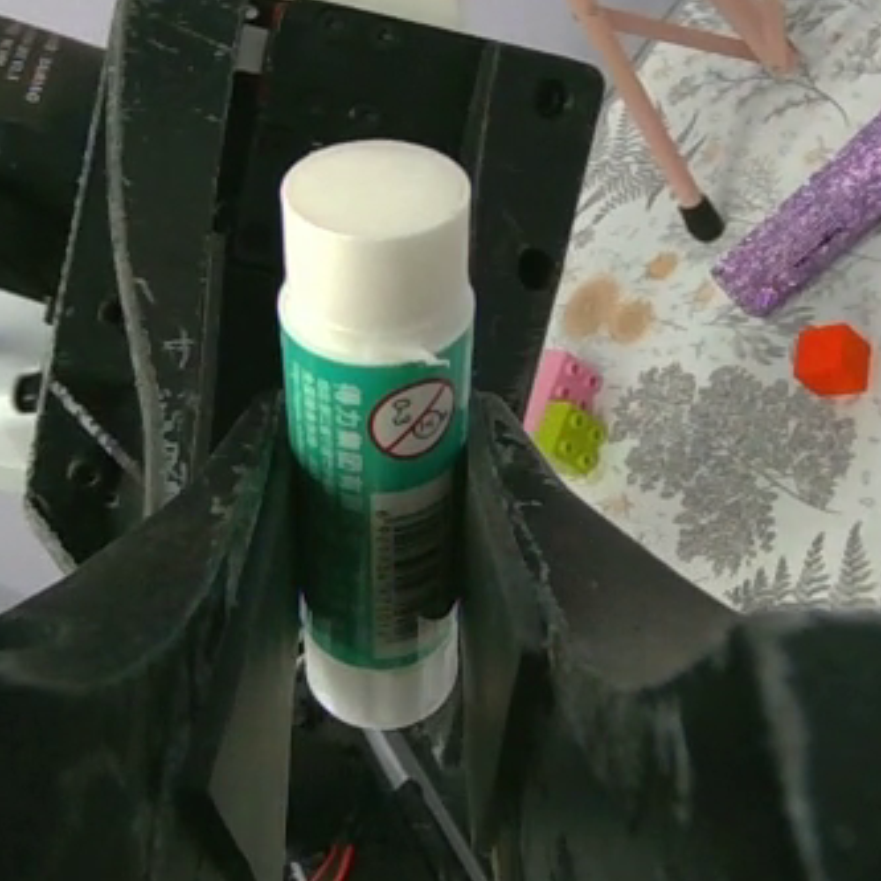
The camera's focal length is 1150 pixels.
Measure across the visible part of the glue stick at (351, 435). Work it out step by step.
Actual span ≈ 1.8 cm
Endpoints: (289, 435), (464, 435)
Apparent span = 464 - 289 = 175 px
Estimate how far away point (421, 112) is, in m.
0.206
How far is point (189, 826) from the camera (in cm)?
6.9
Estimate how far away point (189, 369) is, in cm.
17.1
